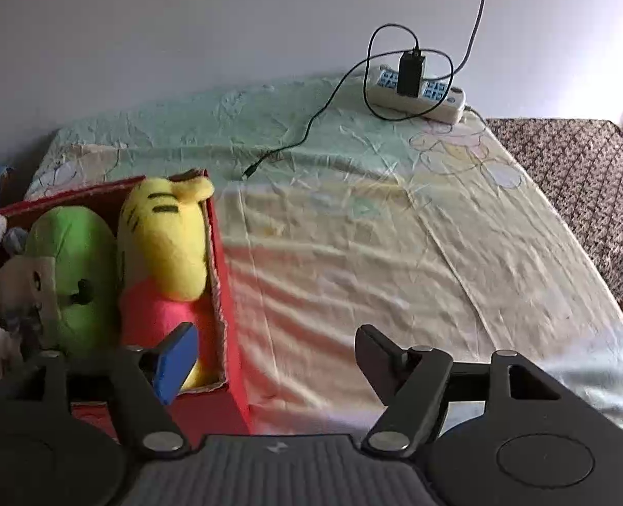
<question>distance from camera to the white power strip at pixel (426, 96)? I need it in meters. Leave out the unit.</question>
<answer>0.586</answer>
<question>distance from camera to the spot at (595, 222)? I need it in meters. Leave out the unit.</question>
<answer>0.645</answer>
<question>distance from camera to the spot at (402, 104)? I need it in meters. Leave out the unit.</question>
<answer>0.595</answer>
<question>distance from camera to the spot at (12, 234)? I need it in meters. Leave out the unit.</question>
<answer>0.274</answer>
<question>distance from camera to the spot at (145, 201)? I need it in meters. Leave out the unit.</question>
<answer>0.234</answer>
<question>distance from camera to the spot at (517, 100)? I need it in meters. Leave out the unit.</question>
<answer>0.822</answer>
